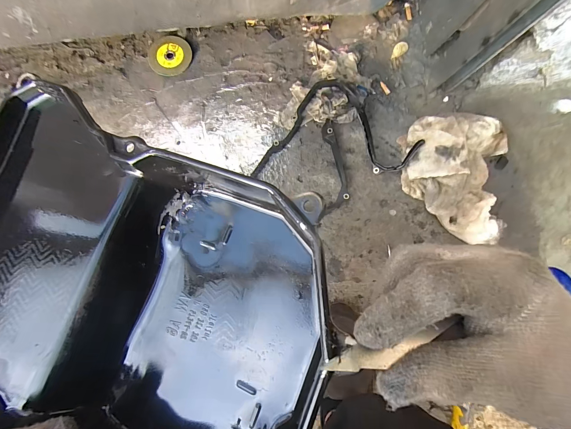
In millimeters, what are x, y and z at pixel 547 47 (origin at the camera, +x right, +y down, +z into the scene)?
(421, -267, 434)

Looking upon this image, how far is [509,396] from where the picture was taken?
0.13m

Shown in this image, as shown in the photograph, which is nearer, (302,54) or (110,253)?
(110,253)

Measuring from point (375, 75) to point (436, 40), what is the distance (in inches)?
5.08

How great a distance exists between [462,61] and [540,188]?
11.97 inches

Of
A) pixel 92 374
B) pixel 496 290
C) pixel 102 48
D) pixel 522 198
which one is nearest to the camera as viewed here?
pixel 496 290

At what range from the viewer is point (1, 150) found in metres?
0.22

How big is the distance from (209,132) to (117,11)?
0.826ft

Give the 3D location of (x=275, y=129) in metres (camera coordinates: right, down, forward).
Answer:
(-0.021, -0.181, 0.579)

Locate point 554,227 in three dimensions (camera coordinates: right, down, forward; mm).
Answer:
(535, 27, 539)

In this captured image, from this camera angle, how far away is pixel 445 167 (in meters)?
0.48

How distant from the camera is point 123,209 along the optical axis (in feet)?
0.68

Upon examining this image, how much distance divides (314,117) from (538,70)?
419 millimetres

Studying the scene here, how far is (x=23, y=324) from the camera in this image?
0.20 meters

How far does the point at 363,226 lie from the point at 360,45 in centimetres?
41.6

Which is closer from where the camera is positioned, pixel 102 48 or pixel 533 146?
pixel 533 146

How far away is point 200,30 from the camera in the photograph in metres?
0.64

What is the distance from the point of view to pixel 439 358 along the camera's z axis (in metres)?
0.13

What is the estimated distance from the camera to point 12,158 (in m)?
0.23

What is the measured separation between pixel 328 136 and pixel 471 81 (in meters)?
0.32

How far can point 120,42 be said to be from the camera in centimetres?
63.7

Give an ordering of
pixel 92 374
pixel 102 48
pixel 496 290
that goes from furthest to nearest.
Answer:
pixel 102 48 > pixel 92 374 > pixel 496 290
